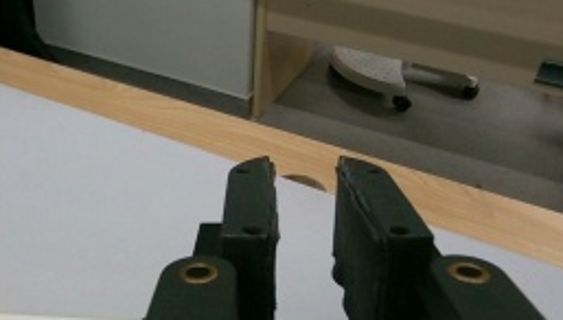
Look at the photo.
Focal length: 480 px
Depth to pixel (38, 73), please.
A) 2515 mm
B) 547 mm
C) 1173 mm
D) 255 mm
B)
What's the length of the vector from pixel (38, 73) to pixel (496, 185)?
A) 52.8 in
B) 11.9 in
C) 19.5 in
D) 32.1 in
A)
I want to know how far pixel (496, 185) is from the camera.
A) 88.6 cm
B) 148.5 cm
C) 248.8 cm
B)
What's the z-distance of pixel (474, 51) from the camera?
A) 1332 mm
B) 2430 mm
A)
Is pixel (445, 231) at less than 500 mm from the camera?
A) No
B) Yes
B)
